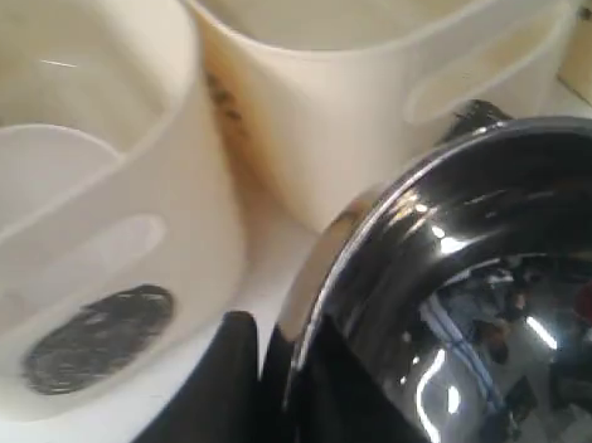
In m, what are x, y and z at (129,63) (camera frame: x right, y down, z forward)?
(-0.098, -0.093, 0.359)

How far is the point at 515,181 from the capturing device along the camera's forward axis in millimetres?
145

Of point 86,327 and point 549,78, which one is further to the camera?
point 549,78

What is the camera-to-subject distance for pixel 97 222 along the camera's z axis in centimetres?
19.2

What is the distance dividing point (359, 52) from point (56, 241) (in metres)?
0.111

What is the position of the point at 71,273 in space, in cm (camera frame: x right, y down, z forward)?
(-8.1, 1.9, 22.1)

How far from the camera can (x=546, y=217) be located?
0.501ft

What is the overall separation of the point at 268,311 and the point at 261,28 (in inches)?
8.06

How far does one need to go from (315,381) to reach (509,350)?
80mm

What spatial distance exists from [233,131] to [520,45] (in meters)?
0.136

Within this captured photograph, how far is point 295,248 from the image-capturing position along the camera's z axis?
12.94 inches

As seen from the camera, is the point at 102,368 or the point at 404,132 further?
the point at 102,368

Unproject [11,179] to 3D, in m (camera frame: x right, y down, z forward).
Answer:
(-0.124, -0.019, 0.268)

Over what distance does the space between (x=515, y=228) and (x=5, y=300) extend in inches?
6.34

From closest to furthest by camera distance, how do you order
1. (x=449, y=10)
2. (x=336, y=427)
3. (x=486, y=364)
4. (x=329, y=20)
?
(x=336, y=427)
(x=486, y=364)
(x=449, y=10)
(x=329, y=20)

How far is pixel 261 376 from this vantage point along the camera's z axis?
3.80 inches

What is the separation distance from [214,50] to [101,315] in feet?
0.364

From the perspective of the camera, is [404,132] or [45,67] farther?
[45,67]

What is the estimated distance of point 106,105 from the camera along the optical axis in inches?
15.09

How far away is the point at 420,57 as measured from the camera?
0.205 metres

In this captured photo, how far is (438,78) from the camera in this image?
242 millimetres

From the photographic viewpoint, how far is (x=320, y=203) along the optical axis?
287mm

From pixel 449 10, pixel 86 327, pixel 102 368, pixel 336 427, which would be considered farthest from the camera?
pixel 449 10
